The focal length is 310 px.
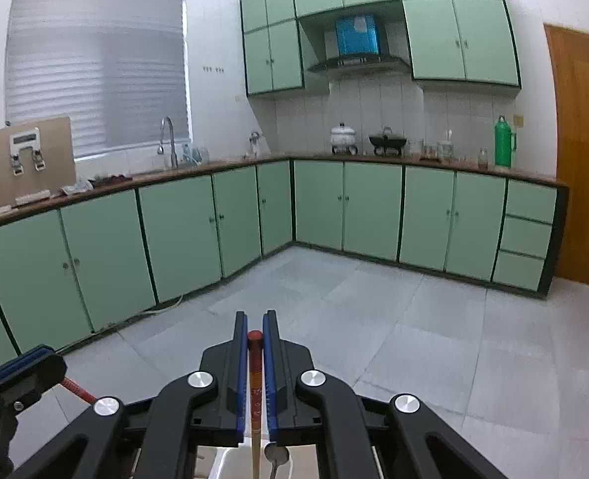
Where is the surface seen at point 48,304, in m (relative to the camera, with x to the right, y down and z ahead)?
(-1.144, 0.312, 1.065)

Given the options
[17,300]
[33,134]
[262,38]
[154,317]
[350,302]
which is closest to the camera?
[17,300]

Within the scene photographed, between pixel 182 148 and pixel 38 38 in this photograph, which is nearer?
pixel 38 38

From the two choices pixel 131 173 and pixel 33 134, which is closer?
pixel 33 134

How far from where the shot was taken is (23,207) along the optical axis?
958mm

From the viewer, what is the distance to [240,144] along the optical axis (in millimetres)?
2680

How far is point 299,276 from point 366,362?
934 millimetres

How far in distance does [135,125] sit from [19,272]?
1305 millimetres

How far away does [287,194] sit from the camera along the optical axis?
8.152 feet

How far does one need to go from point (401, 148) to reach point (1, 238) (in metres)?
2.539

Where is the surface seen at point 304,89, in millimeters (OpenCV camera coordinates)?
(119, -1271, 2375)

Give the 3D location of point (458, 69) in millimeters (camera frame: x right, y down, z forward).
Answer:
(1123, -1103, 1568)

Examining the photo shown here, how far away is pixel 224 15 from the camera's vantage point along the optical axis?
7.188 feet

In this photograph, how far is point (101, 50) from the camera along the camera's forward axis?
144.1cm

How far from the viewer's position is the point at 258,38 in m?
2.340

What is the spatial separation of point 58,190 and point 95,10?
1337 mm

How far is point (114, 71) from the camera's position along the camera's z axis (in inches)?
61.71

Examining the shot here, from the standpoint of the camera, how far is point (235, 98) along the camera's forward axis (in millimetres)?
2521

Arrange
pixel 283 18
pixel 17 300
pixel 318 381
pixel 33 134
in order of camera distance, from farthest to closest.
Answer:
pixel 283 18 > pixel 33 134 > pixel 17 300 > pixel 318 381

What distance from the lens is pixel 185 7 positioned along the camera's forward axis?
185.2cm

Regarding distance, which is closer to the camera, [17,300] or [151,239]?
[17,300]

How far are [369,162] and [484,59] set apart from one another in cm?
114.9

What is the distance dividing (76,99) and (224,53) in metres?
1.404
